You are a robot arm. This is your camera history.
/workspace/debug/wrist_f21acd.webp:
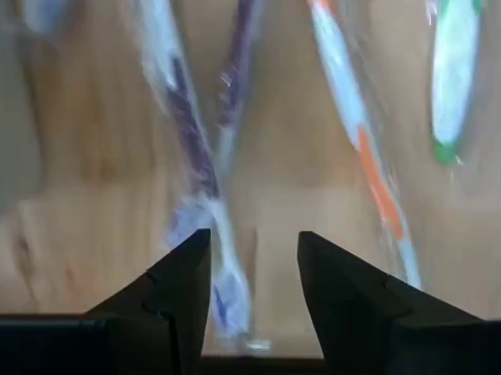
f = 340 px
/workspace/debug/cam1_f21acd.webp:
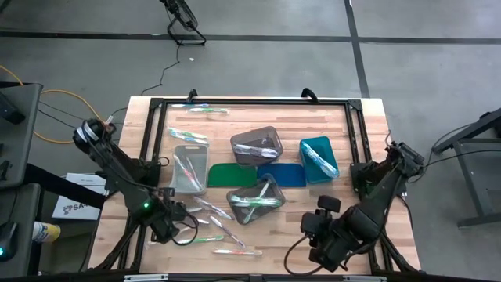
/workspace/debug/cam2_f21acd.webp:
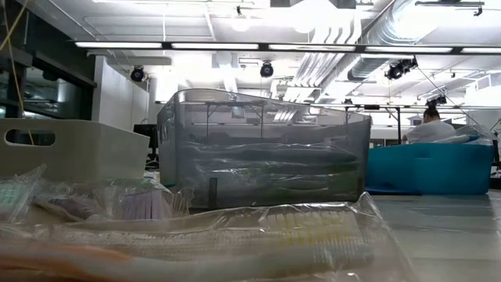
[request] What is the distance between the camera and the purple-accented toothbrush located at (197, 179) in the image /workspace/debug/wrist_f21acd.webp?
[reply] 164 millimeters.
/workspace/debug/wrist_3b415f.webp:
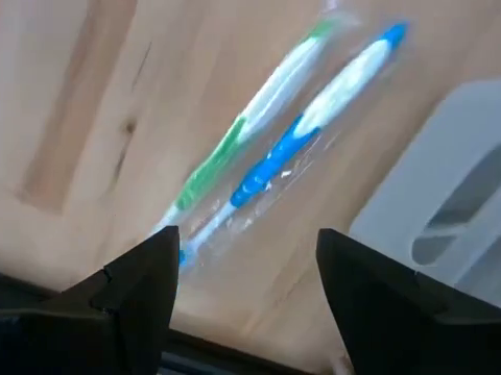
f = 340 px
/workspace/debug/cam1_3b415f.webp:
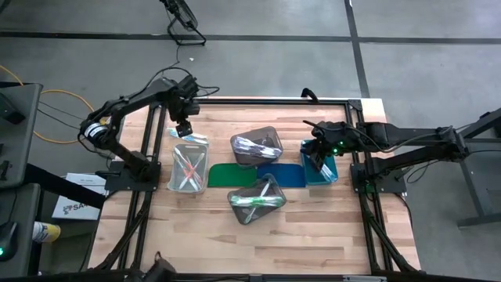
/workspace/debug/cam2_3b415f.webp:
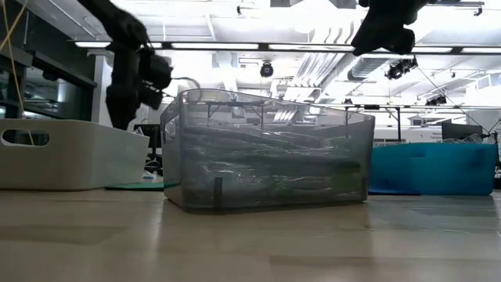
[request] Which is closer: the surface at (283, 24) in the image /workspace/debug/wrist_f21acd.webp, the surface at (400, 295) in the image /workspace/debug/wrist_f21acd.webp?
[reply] The closer one is the surface at (400, 295) in the image /workspace/debug/wrist_f21acd.webp.
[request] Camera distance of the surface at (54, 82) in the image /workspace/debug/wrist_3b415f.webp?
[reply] 160 millimeters.
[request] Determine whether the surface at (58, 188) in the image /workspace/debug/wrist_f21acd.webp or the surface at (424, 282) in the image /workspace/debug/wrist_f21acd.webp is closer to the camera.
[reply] The surface at (58, 188) in the image /workspace/debug/wrist_f21acd.webp, by the look of it.
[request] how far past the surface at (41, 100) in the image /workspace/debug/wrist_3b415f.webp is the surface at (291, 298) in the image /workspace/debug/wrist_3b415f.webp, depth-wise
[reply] It's 65 millimeters farther away.
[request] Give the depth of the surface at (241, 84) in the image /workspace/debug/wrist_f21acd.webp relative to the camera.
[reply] The depth is 150 millimeters.
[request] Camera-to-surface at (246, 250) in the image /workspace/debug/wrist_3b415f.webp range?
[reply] Around 209 millimeters.
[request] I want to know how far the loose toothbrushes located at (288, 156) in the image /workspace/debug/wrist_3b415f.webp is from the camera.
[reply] Close to 184 millimeters.
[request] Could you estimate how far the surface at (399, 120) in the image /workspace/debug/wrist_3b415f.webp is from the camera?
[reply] The camera is 190 millimeters from the surface at (399, 120) in the image /workspace/debug/wrist_3b415f.webp.
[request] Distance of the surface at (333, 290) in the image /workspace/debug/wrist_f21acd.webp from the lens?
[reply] Roughly 78 millimeters from the viewpoint.
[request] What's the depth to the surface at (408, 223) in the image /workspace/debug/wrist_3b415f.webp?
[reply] It's 210 millimeters away.
